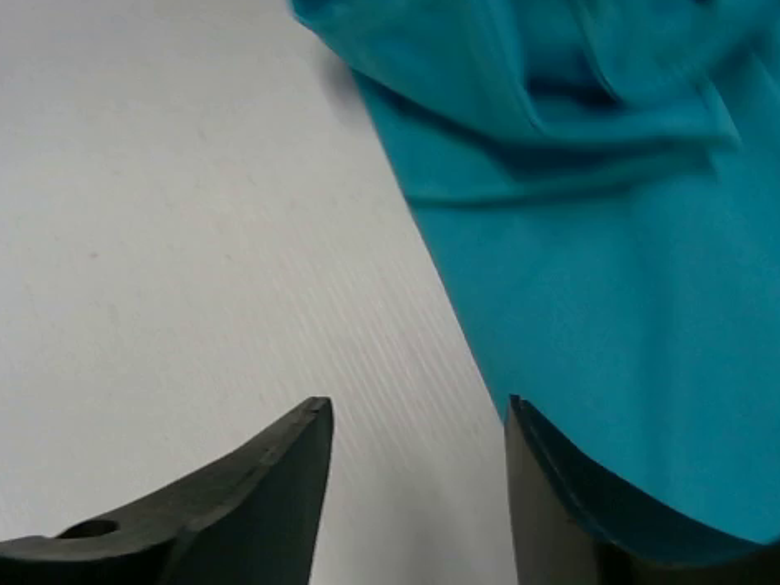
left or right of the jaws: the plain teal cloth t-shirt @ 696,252 right
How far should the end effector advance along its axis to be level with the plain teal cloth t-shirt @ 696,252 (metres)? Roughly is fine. 0.10 m
